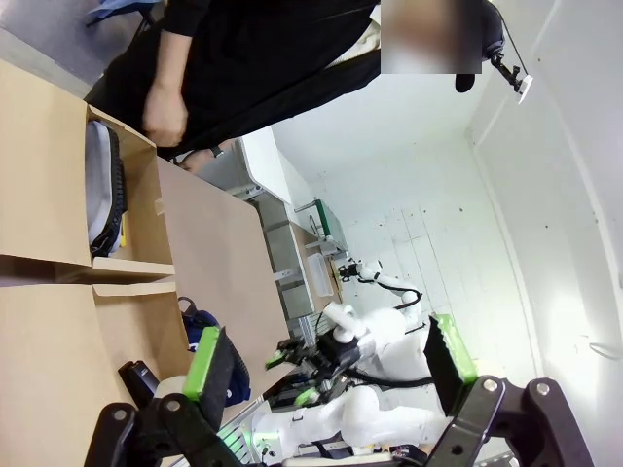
How far is the spot at (519, 334) from where the picture was taken? In m, please.
=> About 2.97 meters.
How far is the spot at (593, 165) from where the picture was taken? In m, please.
=> About 1.73 meters.
How far is the spot at (55, 187) from where the picture was taken? In m, please.
=> About 0.34 meters.
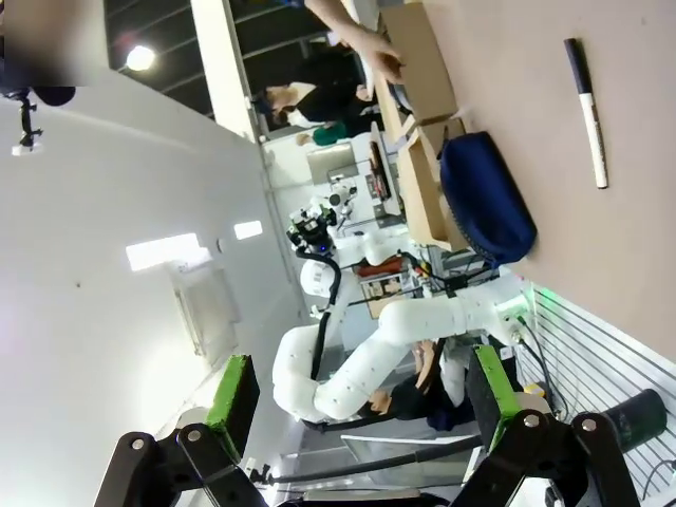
How far is the spot at (397, 275) from where the picture was taken? In m, please.
=> About 3.30 meters.
How far is the spot at (224, 76) from where the picture was taken? In m, please.
=> About 5.02 meters.
How far is the spot at (21, 367) from where the picture was taken? In m, please.
=> About 1.26 meters.
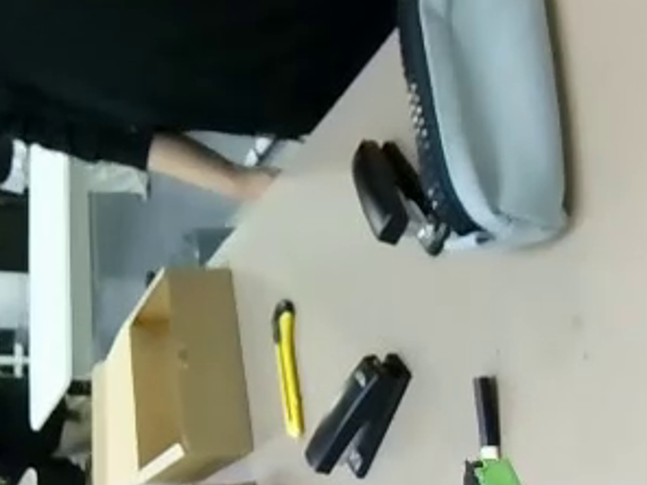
How far is the spot at (9, 237) from where the picture was taken? In m, please.
=> About 6.09 meters.
How far is the spot at (302, 95) from where the picture was taken? In m, please.
=> About 0.86 meters.
How far is the spot at (436, 293) from where the picture was taken? In m, please.
=> About 0.62 meters.
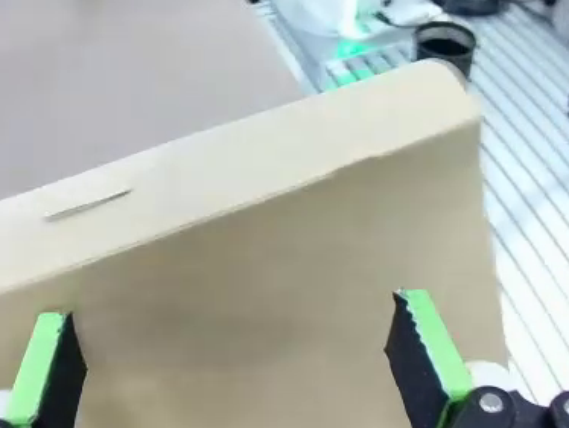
How far is the spot at (75, 9) from where the picture was taken? In m, please.
=> About 0.69 meters.
How far is the spot at (98, 98) from where the picture was taken? In m, please.
=> About 0.56 meters.
How far is the spot at (525, 93) from where the picture was taken? In m, please.
=> About 0.71 meters.
